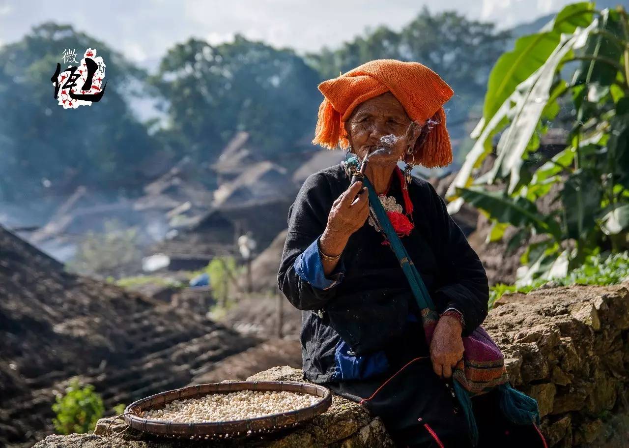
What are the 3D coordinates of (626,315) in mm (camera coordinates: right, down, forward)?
(1746, 512, 3660)

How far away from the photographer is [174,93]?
3844 centimetres

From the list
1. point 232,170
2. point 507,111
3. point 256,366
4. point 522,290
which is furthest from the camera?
point 232,170

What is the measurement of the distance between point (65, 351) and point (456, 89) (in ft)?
83.1

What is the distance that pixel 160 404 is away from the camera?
203 cm

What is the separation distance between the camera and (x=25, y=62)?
117ft

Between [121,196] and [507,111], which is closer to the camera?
[507,111]

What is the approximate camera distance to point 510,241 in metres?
6.98

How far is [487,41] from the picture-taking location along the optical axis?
3259cm

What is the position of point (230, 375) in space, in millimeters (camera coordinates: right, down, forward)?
(-1309, 2372, 10211)

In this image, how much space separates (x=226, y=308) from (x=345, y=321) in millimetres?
20105

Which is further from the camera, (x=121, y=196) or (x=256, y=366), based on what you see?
(x=121, y=196)

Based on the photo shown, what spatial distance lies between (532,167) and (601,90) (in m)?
4.98

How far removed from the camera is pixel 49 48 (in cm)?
3628

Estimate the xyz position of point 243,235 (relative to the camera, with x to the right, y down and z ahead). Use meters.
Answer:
(-2.46, 0.40, 22.84)

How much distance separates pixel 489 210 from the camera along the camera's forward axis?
6.20 m

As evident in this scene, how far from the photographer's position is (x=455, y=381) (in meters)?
2.09

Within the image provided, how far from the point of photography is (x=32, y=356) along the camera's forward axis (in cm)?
995

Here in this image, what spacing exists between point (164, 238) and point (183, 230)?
9.14 feet

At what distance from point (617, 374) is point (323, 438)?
2.29 m

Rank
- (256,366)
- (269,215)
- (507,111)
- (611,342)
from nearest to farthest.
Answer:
(611,342) → (507,111) → (256,366) → (269,215)

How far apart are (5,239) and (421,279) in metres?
11.8

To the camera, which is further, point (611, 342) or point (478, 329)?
point (611, 342)
